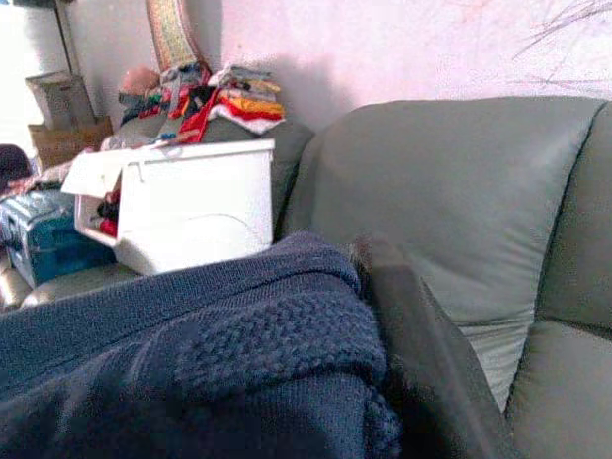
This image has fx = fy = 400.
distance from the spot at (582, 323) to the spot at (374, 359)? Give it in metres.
0.710 m
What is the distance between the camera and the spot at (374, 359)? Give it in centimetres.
5.9 cm
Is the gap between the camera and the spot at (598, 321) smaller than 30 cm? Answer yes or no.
No
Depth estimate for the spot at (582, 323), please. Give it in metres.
0.617 m
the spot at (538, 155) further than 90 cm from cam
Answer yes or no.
No
